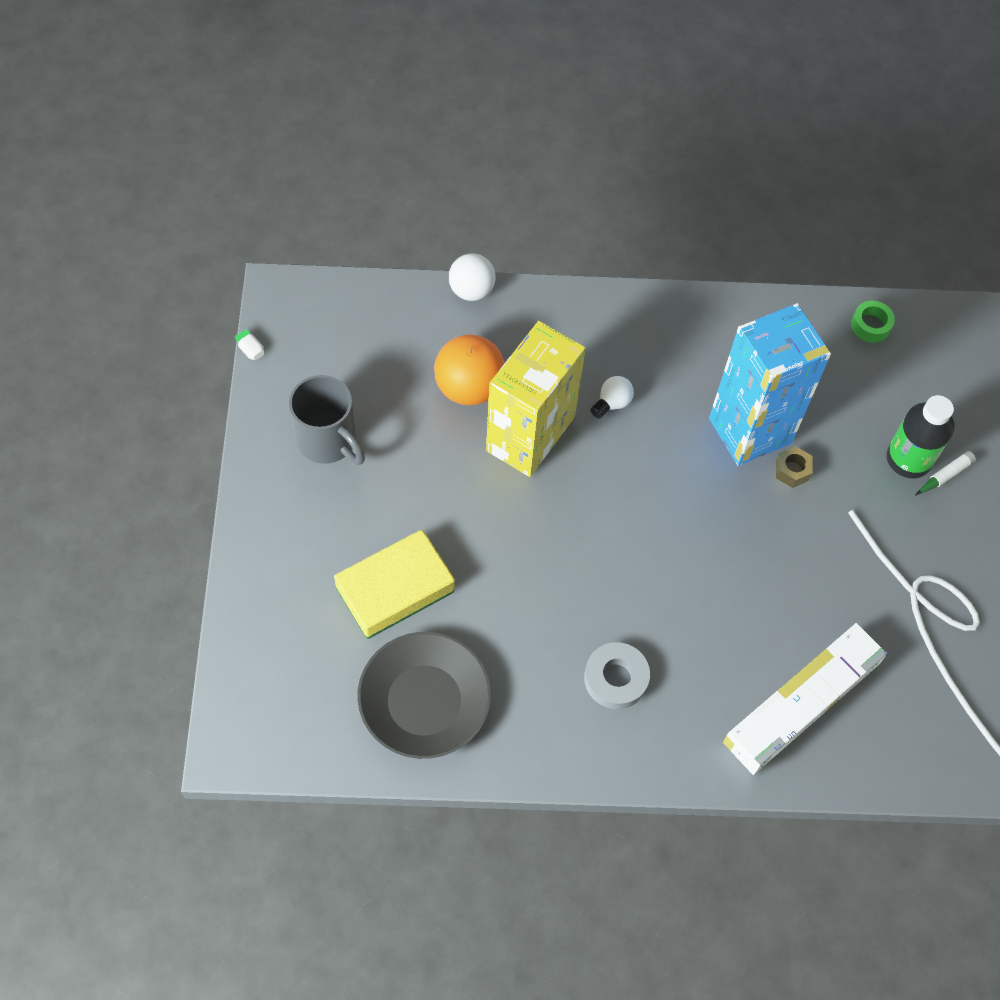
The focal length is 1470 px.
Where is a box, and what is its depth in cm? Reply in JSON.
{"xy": [534, 398], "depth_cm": 156.8}
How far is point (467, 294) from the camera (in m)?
1.771
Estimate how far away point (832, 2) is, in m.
3.327
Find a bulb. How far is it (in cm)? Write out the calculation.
Location: (613, 396)
Edge pixels: (597, 402), (631, 385)
Size in the image = √((631 − 597)² + (402 − 385)²) = 38 px
Real size ≈ 4.4 cm
Distance from the camera = focal length × real size / size in the image = 1470 × 4.4 / 38 = 170.2 cm
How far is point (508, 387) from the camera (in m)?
1.573
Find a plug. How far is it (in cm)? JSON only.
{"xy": [250, 345], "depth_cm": 174.7}
